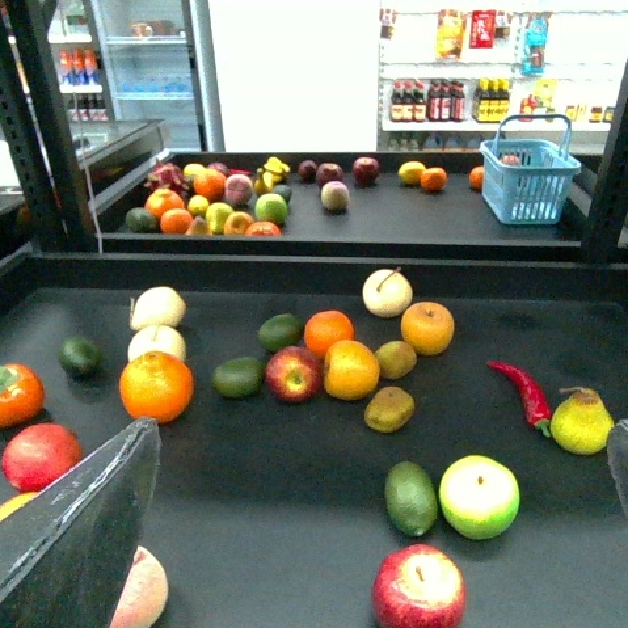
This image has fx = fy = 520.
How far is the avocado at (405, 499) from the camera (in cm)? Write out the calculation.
Real size ≈ 5.4 cm
Edges: (386, 502), (436, 495)
Apparent size = √((436 - 386)² + (502 - 495)²) = 50 px
Distance = focal length × real size / apparent size = 520 × 5.4 / 50 = 56.2 cm
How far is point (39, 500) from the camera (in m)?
0.073
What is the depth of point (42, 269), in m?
1.057
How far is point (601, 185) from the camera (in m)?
0.992
